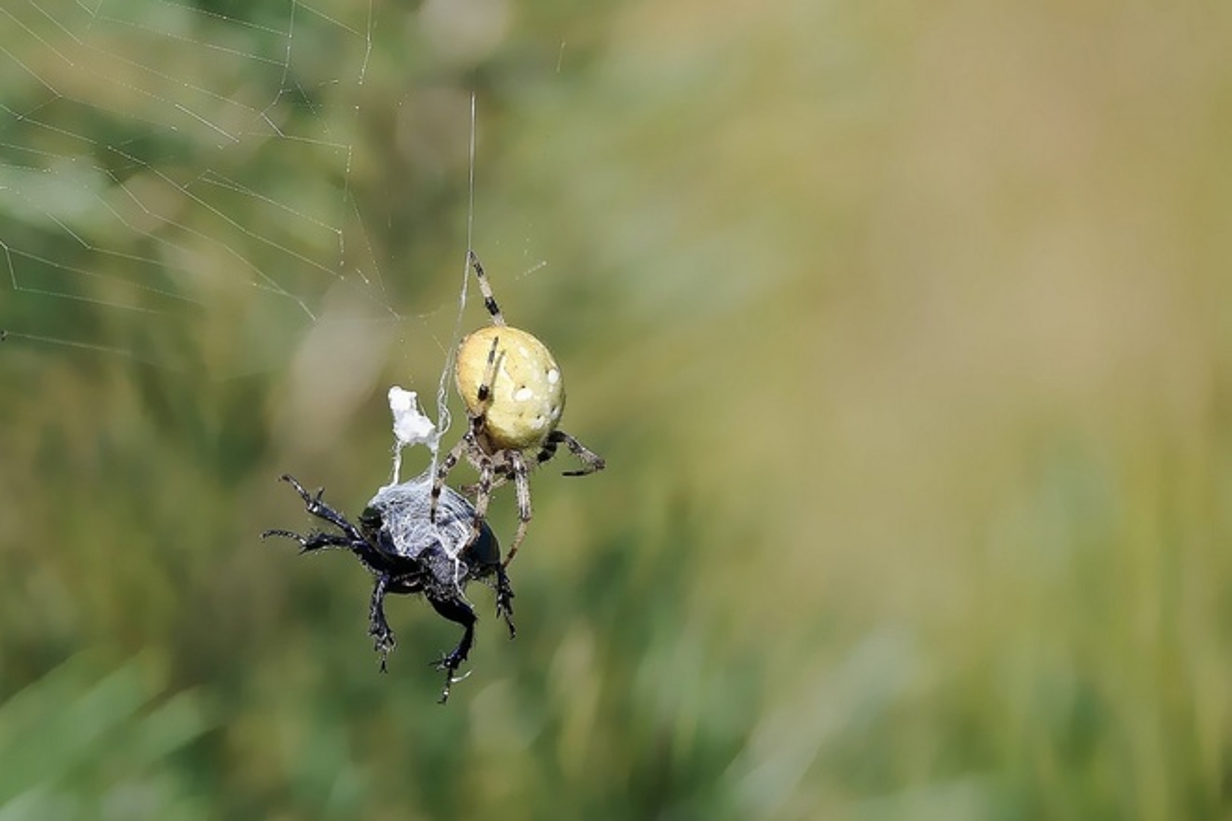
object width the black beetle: 1.5 centimeters
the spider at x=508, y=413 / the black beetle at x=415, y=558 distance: 2.0 centimeters
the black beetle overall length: 2.5 centimeters
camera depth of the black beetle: 20.6 centimeters
